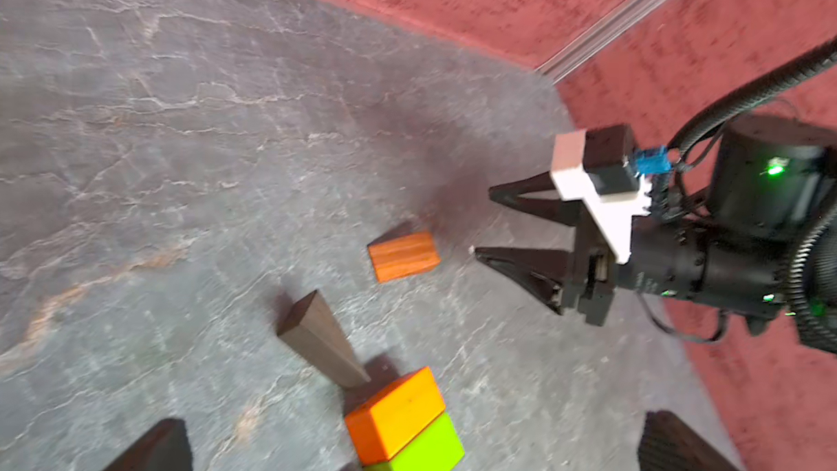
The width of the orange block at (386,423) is 3.5 centimeters.
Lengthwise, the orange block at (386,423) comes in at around 6.5 centimeters.
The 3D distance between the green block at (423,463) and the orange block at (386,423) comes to 3.5 centimeters.
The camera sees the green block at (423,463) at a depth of 29.2 centimeters.
